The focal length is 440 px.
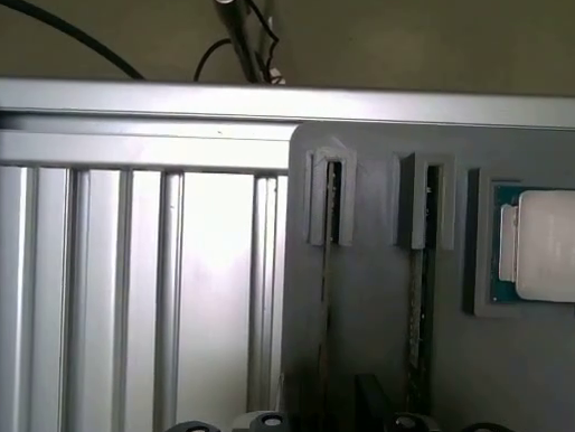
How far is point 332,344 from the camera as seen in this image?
17.8 centimetres

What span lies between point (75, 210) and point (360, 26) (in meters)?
0.993

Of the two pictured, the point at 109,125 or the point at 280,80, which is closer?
the point at 109,125

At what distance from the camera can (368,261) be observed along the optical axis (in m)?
0.178

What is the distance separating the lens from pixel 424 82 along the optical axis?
3.382 ft

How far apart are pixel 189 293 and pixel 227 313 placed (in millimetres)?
18

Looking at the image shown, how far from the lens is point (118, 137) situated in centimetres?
18.8

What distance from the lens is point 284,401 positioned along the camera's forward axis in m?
0.176

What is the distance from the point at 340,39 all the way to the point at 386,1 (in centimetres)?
14.5

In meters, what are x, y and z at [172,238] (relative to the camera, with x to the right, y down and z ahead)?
(-0.050, 0.010, 0.192)

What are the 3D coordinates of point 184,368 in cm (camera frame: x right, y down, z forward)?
(-4.4, 6.6, 18.8)

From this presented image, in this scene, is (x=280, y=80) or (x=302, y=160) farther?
(x=280, y=80)

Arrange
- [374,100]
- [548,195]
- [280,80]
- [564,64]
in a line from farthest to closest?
[564,64] > [280,80] > [374,100] > [548,195]

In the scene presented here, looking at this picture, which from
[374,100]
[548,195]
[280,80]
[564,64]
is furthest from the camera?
[564,64]

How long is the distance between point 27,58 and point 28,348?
1091 mm

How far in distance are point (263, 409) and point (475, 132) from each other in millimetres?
148

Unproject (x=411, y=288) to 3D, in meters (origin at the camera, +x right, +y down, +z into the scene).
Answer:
(0.050, 0.029, 0.177)

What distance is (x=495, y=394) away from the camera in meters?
0.177

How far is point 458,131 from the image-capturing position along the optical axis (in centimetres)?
18.1

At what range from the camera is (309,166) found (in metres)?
0.168

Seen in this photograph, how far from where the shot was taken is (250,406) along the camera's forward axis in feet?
0.625

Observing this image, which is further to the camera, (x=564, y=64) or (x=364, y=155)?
(x=564, y=64)

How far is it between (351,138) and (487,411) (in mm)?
125
